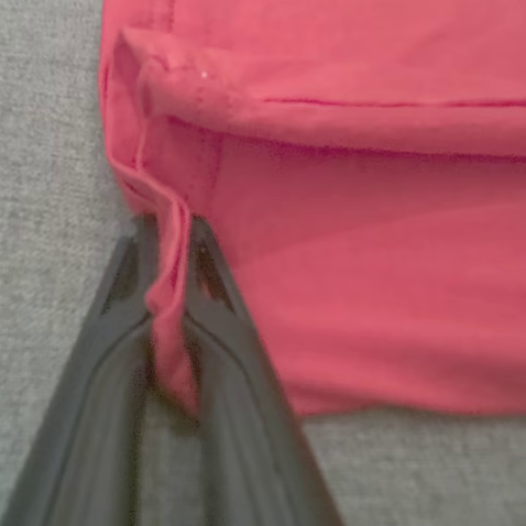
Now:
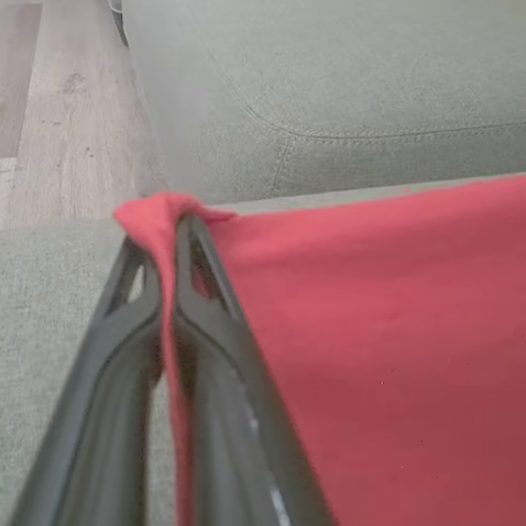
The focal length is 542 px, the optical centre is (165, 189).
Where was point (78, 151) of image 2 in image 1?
out of view
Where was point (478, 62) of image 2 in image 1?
out of view
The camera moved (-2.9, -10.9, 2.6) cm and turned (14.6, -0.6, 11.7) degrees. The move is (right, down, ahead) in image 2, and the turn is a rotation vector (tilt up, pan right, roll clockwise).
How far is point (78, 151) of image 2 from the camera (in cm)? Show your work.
In image 1: out of view, so can't triangulate
Depth ≈ 107.8 cm
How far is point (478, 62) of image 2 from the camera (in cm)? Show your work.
In image 1: out of view, so can't triangulate
Depth ≈ 50.8 cm
